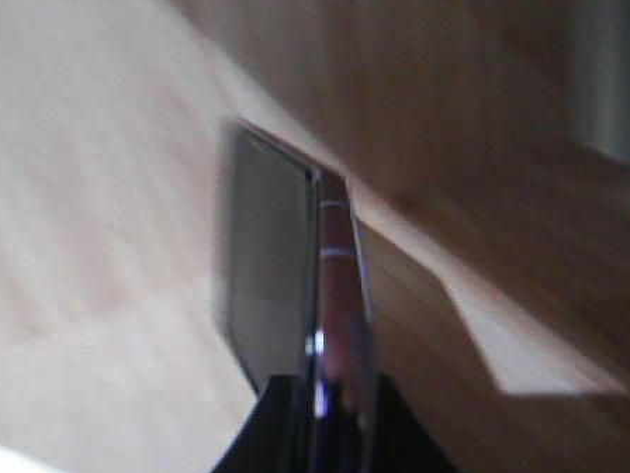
<question>pixel [221, 375] further from lens than pixel [519, 38]</question>
<answer>No.</answer>
<question>Work out whether pixel [258, 228] or pixel [539, 47] is the more distant one.</question>
<answer>Pixel [539, 47].</answer>
<question>Nearer to camera: pixel [148, 3], or pixel [407, 211]?</question>
<answer>Pixel [148, 3].</answer>
<question>In this picture, how far from the camera is pixel [405, 432]?</question>
<answer>3.5 inches.</answer>
<question>Roughly how far is pixel [519, 38] from pixel [539, 47] in the actual scene?</question>
<answer>0.5 inches.</answer>
